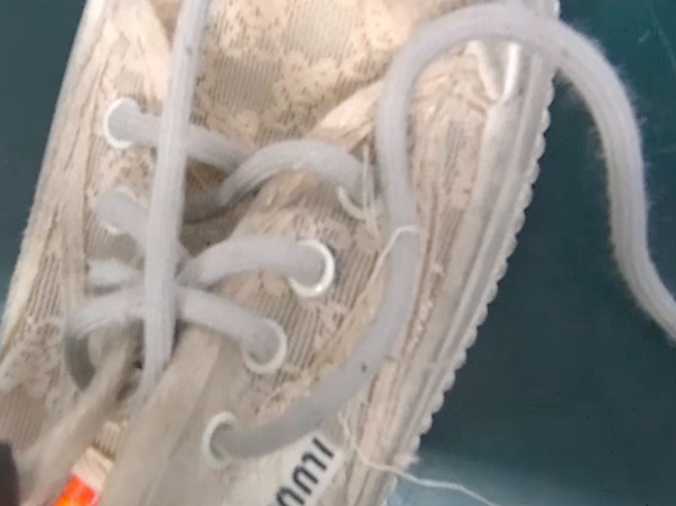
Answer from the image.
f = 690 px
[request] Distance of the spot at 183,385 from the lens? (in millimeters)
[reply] 111mm
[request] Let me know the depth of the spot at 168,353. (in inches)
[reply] 4.5in
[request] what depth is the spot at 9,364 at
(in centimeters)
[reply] 12.5cm
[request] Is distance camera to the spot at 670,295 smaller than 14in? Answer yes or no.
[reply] Yes
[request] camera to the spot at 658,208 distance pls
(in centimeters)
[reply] 17.5cm
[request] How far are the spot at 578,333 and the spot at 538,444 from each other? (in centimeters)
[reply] 2.5cm
